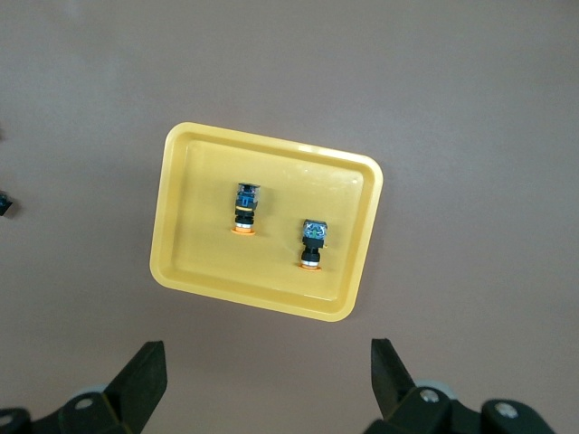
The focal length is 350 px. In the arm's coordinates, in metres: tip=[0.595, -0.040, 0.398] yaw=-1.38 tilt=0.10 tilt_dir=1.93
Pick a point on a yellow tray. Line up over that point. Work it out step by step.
Yellow tray: pixel (308, 181)
Going straight down, the gripper lands at: (305, 225)
Error right in the picture ≈ 0.005 m
Error up in the picture ≈ 0.066 m
Picture right, in the arm's axes = (cos(yaw), sin(yaw)) = (cos(-1.38), sin(-1.38)) = (0.190, -0.982)
Picture up, in the arm's axes = (-sin(yaw), cos(yaw)) = (0.982, 0.190)
Move = error right × picture right + error up × picture up = 0.005 × (0.190, -0.982) + 0.066 × (0.982, 0.190) = (0.066, 0.008) m
Goal = tip + move = (0.595, -0.040) + (0.066, 0.008) = (0.661, -0.032) m
Distance to move = √(0.066² + 0.008²) = 0.066 m
Lined up before moving (within 0.02 m)? 0.066 ≥ 0.02, so no
